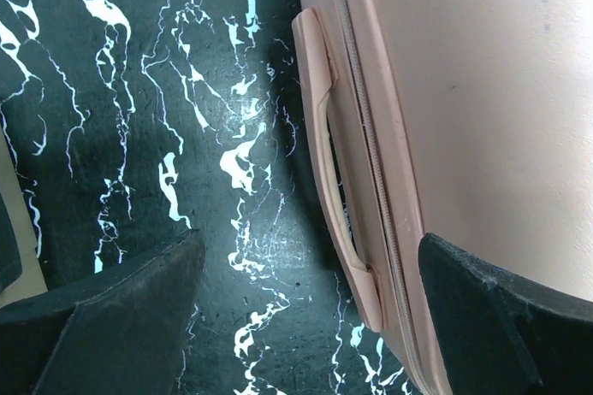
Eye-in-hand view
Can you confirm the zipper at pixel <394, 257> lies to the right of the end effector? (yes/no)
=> yes
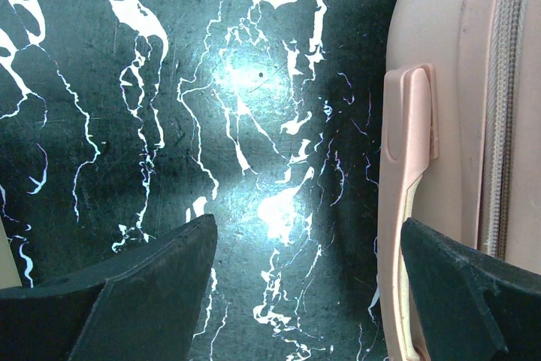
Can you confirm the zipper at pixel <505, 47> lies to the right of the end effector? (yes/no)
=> yes
